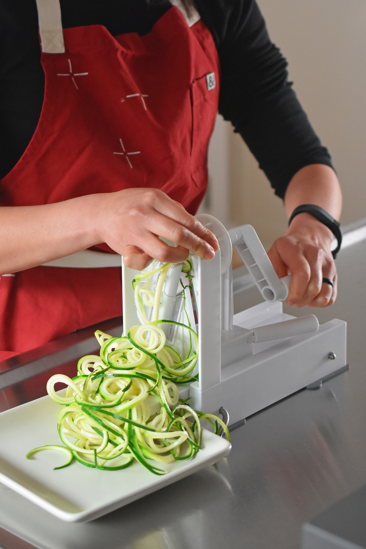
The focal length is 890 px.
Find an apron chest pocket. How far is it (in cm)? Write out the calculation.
Location: (202, 123)
Endpoints: (197, 185), (207, 73)
Span in the image = √((207 − 197)² + (185 − 73)²) = 112 px
Real span ≈ 16.8 cm
Depth = focal length × real span ÷ span in the image = 890 × 16.8 ÷ 112 = 133.5 cm
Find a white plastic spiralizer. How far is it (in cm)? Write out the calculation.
Location: (246, 336)
Endpoints: (122, 263), (315, 387)
Span in the image = √((315 − 122)² + (387 − 263)²) = 229 px
Real span ≈ 26.9 cm
Depth = focal length × real span ÷ span in the image = 890 × 26.9 ÷ 229 = 104.5 cm
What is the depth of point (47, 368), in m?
1.150
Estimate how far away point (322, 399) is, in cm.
106.7
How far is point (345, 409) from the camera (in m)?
1.043
